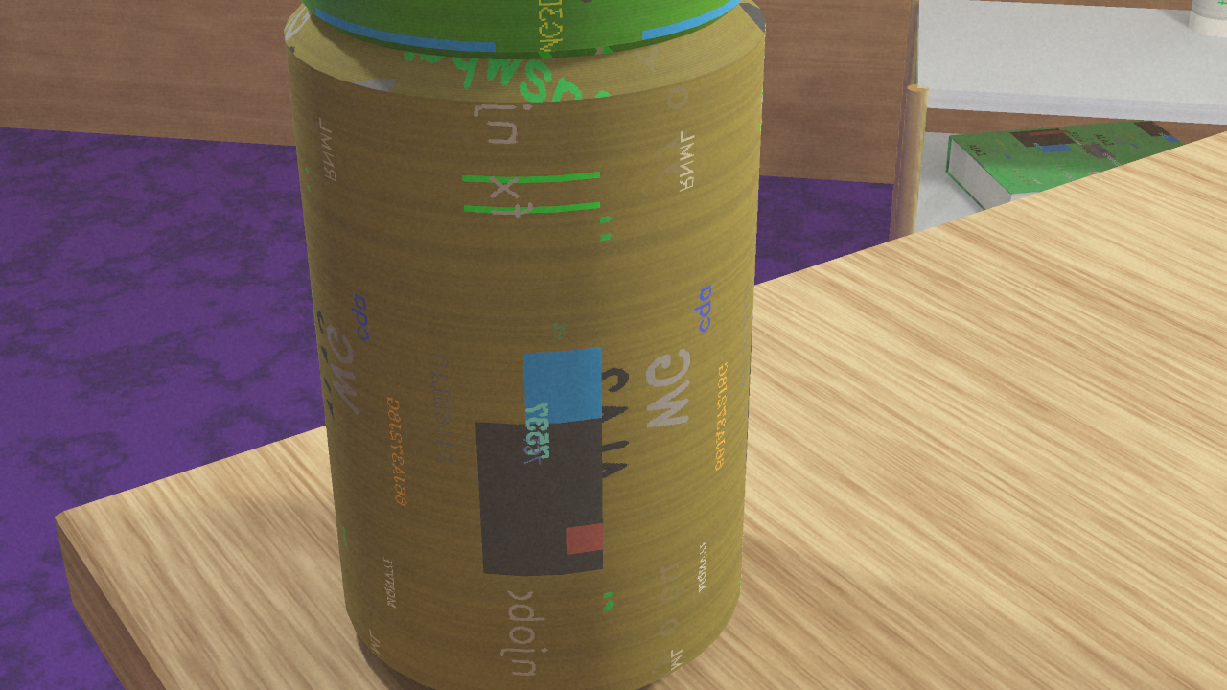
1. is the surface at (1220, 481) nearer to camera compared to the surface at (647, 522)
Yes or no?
No
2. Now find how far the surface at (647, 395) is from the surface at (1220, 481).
7.0 inches
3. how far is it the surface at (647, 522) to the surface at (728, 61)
3.4 inches
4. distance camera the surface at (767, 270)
99.2 inches
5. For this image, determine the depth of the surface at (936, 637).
13.2 inches
